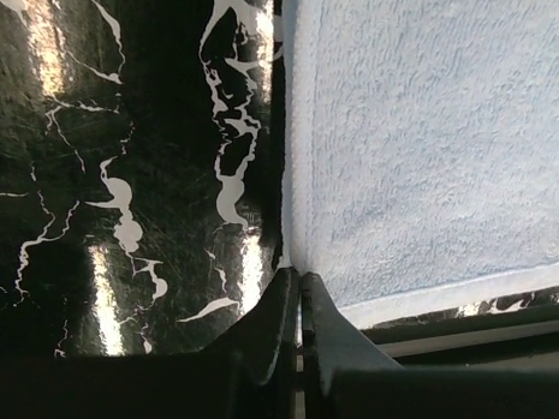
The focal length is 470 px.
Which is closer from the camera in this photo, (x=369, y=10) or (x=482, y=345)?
(x=369, y=10)

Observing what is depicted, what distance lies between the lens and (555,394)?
31mm

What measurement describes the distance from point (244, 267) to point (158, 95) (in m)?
0.069

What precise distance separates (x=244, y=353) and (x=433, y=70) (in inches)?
3.94

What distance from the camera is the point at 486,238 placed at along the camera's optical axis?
18.2cm

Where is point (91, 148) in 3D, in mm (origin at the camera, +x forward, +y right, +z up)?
(132, -51, 17)

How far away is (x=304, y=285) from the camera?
0.412 ft

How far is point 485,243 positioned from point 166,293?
12.5cm

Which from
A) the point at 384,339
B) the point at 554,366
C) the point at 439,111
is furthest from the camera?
the point at 554,366

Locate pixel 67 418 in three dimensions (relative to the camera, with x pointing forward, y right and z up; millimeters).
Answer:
(32, -14, -14)

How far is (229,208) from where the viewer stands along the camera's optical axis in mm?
153

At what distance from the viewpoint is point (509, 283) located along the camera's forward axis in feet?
0.672

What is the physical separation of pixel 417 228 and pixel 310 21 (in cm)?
8.6

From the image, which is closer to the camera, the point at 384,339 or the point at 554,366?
the point at 384,339

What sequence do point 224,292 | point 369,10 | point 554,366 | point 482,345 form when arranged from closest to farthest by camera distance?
point 369,10 → point 224,292 → point 482,345 → point 554,366

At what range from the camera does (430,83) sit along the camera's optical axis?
0.138m

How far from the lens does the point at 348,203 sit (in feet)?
0.516

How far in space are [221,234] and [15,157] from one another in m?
0.063

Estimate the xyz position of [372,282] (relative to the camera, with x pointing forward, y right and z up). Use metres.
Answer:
(0.180, 0.036, -0.029)

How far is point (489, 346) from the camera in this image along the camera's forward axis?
23.9cm

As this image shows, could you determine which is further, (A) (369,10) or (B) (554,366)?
(B) (554,366)

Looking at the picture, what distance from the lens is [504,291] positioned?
8.19 inches

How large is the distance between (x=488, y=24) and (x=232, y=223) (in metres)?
0.098
